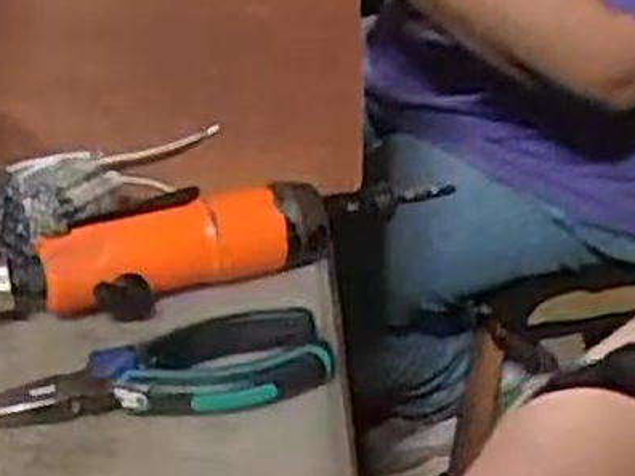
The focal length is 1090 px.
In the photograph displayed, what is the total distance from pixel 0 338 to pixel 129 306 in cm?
6.2

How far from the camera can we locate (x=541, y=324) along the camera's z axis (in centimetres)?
107.7

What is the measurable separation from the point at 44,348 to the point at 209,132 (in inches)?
6.30

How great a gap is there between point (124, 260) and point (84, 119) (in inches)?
5.76

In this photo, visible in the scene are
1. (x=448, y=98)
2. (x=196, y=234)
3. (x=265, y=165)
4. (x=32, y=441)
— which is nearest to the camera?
(x=32, y=441)

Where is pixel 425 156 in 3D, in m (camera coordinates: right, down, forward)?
(0.093, -0.072, 0.994)

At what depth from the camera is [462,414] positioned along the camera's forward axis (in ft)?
4.155

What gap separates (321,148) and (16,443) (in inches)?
10.61

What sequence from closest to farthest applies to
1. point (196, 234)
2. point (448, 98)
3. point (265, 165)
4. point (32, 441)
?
point (32, 441) → point (196, 234) → point (265, 165) → point (448, 98)

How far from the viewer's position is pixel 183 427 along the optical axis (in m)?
0.425

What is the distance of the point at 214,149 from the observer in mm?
597

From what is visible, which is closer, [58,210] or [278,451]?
[278,451]

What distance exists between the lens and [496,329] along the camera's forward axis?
111.5 centimetres

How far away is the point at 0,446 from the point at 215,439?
0.085 m

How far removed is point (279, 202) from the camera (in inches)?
20.12

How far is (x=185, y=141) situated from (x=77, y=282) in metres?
0.131

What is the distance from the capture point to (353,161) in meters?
0.637

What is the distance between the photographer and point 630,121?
90.3 cm

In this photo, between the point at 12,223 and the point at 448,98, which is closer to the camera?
the point at 12,223

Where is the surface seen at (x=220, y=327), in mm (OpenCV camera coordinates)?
(-42, 38, 461)

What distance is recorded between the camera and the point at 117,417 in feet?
1.411

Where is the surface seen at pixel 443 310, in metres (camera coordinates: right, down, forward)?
(0.115, 0.068, 1.053)

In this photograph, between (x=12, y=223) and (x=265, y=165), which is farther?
(x=265, y=165)
